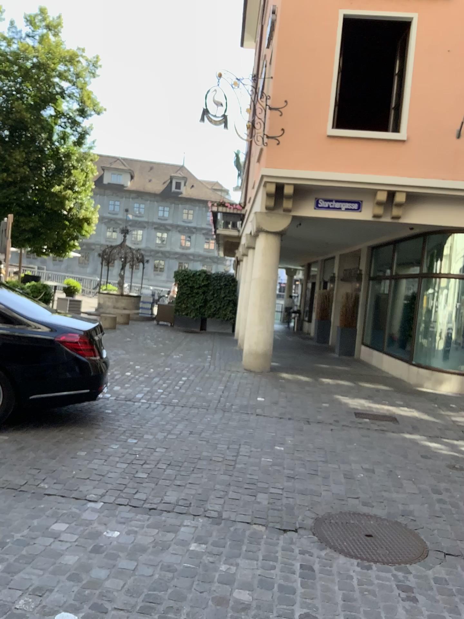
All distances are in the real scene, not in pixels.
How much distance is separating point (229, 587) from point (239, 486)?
1354 mm

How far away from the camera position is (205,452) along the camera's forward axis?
4656 millimetres

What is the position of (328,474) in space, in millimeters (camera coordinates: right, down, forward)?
(804, 1396, 4363)

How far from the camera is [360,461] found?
4.69m

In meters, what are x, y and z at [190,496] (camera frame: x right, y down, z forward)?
(-0.30, 1.34, 3.71)

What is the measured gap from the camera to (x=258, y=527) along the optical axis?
3.32 meters

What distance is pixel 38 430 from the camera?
4.90m

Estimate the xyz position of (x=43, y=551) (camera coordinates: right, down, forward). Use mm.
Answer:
(-1021, 1312, 2797)

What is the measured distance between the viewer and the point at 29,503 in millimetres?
3395

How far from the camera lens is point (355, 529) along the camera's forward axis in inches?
136

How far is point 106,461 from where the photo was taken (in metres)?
4.25

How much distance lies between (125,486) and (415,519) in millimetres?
2087

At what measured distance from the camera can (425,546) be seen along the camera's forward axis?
3.28m

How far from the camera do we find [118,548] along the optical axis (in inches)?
114
